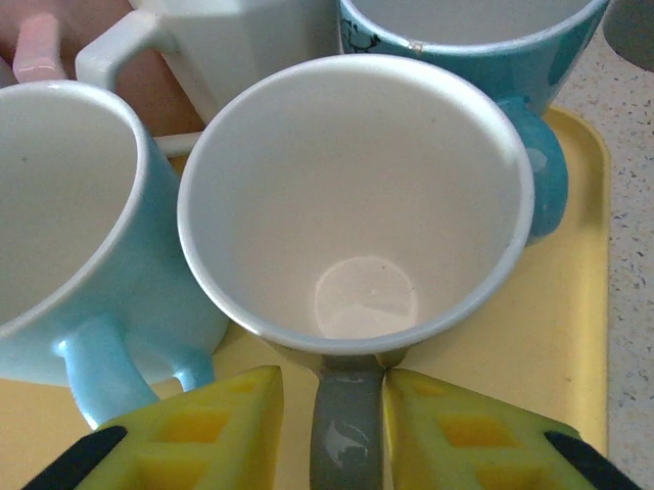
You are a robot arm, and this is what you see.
<question>Which side should the gripper move toward to increase its distance from the light blue mug at x=514, y=48?
1. left 2. right</question>
<answer>1</answer>
<question>To get to the light blue mug at x=514, y=48, which way along the depth axis does the yellow tray at x=529, y=351 move, closer to the camera or farther from it?
1. farther 2. closer</question>
<answer>2</answer>
<question>In the frame, are the gripper jaws left or right of the yellow tray at x=529, y=351?
1. right 2. left</question>
<answer>2</answer>
